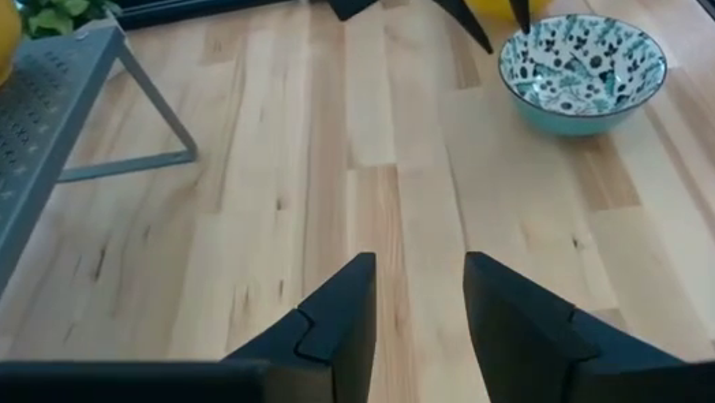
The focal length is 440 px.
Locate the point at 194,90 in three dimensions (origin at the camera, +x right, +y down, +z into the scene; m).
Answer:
(-0.178, -0.121, 0.491)

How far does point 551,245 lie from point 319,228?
6.87 inches

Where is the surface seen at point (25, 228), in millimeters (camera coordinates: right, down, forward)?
(-171, 14, 236)

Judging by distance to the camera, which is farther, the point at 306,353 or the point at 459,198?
the point at 459,198

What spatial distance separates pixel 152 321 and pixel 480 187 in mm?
270

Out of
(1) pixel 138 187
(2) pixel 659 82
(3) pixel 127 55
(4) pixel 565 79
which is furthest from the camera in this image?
(1) pixel 138 187

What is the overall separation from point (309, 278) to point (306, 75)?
0.774ft

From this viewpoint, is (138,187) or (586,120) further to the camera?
(138,187)

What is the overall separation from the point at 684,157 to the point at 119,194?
1.585 feet

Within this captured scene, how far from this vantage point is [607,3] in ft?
1.455

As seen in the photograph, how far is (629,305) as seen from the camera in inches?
10.70

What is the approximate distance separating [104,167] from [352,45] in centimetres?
28.2

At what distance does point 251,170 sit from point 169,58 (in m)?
0.233

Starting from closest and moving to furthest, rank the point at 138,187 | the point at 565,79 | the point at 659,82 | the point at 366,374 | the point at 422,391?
1. the point at 366,374
2. the point at 422,391
3. the point at 659,82
4. the point at 565,79
5. the point at 138,187

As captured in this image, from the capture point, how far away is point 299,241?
1.156 feet

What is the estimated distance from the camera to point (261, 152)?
0.417 m

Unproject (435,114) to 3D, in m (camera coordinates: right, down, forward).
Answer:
(0.072, -0.080, 0.401)

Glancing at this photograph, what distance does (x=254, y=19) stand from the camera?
0.552m

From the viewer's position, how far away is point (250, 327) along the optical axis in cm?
31.8

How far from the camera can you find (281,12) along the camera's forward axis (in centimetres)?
55.1

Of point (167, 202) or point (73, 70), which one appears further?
point (167, 202)

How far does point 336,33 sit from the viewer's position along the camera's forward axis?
503 mm

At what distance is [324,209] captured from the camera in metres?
0.364
